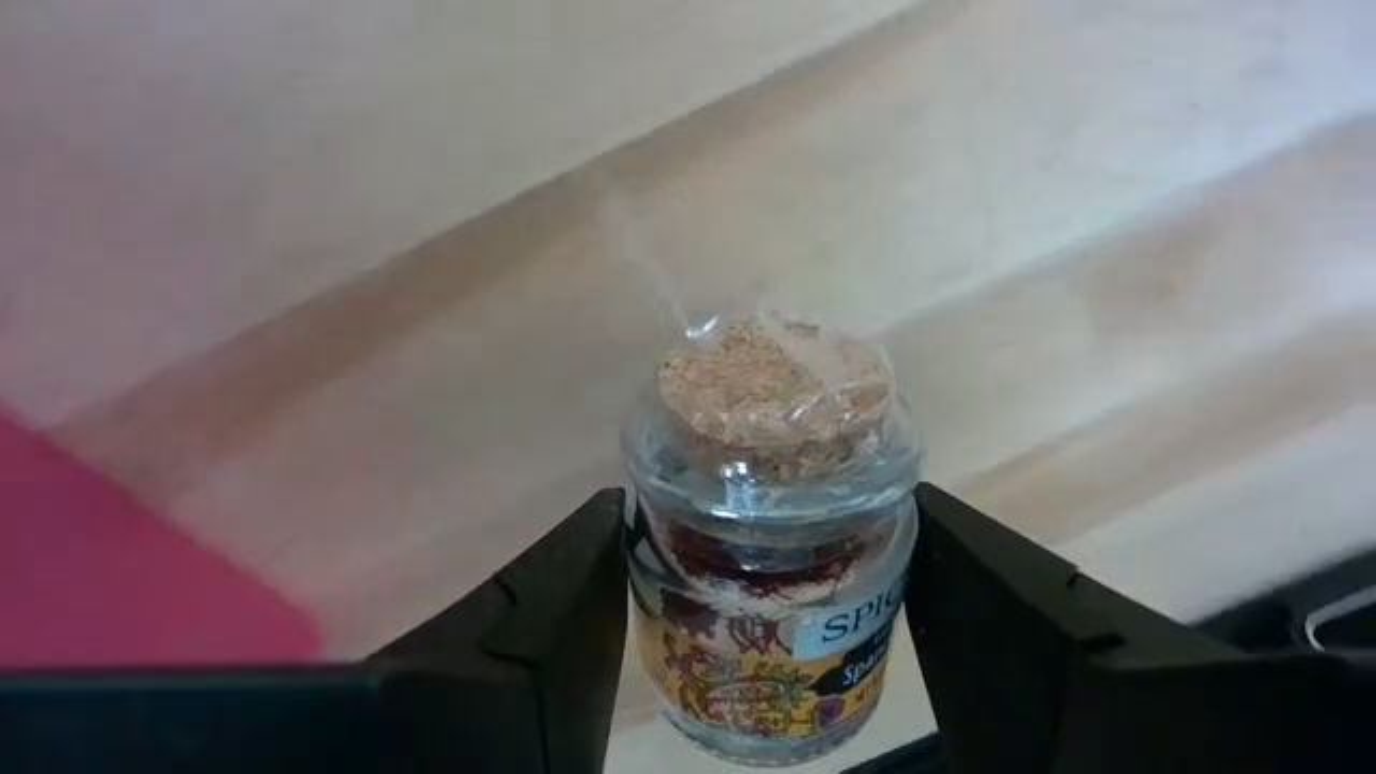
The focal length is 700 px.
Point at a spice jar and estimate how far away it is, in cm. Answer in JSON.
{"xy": [766, 437], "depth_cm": 7.6}
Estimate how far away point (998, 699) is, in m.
0.071
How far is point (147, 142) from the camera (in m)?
0.079
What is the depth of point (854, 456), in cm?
7.8
